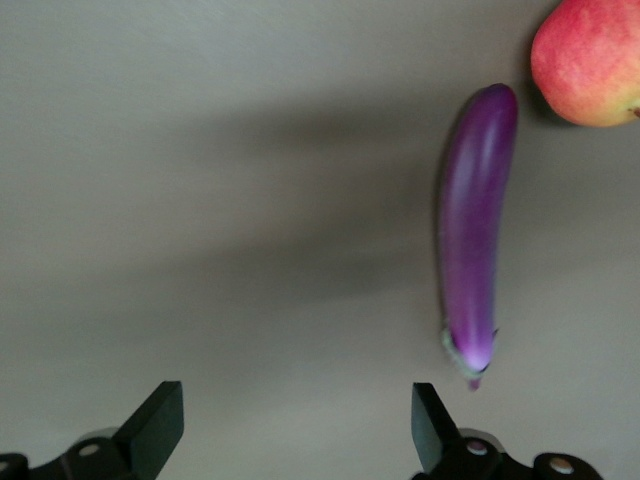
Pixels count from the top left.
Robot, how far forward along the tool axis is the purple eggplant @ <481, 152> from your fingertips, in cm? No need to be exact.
7 centimeters
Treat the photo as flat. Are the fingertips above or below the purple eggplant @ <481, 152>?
below
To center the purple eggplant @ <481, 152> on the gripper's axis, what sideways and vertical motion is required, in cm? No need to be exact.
10 centimeters right, 11 centimeters up
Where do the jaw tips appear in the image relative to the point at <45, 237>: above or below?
below
